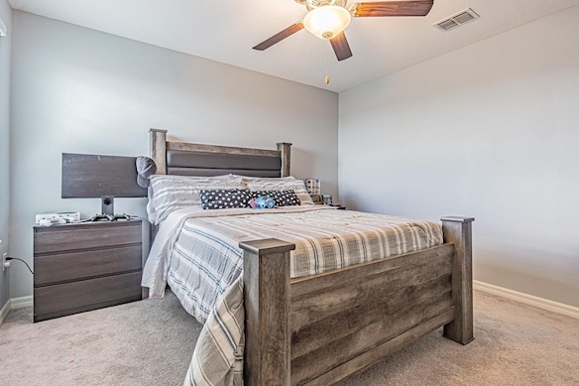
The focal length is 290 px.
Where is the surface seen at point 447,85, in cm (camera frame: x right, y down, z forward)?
(184, -124, 335)

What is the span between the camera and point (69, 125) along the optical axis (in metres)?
2.86

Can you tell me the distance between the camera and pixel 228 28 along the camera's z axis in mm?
2886

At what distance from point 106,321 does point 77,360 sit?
533 mm

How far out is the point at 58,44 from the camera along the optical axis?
9.30 ft

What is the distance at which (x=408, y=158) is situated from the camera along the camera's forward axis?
3.75 meters

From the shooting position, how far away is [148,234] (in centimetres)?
320

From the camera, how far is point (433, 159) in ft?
11.4

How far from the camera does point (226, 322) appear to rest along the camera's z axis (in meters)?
1.13

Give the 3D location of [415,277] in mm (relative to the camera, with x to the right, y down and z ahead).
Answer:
(761, 506, 1724)

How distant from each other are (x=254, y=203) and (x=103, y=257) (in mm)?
1380

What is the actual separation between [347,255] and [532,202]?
2323 millimetres

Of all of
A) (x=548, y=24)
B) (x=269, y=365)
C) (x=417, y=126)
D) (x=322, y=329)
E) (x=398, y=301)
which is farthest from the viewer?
(x=417, y=126)

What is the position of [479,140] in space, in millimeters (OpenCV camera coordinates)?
(2030, -560, 3061)

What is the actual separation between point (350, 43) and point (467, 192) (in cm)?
206

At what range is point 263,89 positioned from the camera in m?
4.02

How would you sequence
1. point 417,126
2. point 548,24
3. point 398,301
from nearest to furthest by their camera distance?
point 398,301, point 548,24, point 417,126

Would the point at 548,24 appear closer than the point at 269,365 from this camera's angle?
No

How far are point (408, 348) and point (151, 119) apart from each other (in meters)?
3.24

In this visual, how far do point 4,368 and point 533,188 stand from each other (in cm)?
417

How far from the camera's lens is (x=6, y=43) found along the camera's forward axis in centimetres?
248

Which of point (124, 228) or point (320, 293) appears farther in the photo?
point (124, 228)

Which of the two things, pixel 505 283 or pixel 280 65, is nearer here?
pixel 505 283
